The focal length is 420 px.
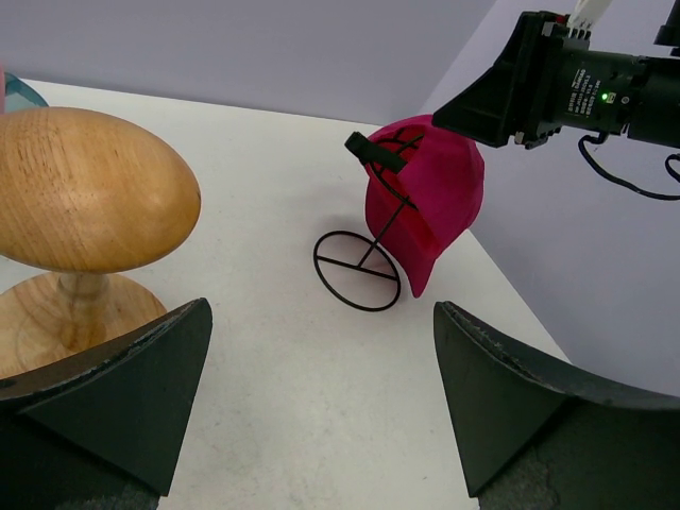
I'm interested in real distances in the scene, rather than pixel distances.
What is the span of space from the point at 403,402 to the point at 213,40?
1.911 ft

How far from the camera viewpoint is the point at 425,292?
65.7cm

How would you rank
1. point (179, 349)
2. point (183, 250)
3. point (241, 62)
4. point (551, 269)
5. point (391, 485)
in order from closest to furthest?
1. point (179, 349)
2. point (391, 485)
3. point (183, 250)
4. point (241, 62)
5. point (551, 269)

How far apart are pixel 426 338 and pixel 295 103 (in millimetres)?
501

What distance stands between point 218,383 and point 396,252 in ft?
0.982

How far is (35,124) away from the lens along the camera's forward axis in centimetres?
21.4

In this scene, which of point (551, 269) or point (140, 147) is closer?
point (140, 147)

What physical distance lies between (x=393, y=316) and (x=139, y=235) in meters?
0.425

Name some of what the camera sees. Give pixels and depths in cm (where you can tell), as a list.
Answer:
- black wire stand (356, 271)
- wooden hat stand (90, 191): 20.6 cm
- magenta cap (431, 202): 43.3 cm

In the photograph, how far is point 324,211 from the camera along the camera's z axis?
0.663 m

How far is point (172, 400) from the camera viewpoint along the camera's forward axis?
11.4 centimetres

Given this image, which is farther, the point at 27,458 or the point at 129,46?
the point at 129,46

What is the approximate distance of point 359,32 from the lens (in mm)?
729

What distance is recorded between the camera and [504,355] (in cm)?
9.3

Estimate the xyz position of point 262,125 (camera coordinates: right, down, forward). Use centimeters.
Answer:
(-13.2, -23.5, 73.3)

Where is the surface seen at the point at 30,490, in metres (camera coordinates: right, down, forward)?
(-0.049, 0.037, 0.066)

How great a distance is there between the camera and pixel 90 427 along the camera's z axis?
0.077 meters

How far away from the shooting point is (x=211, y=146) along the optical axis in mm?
634
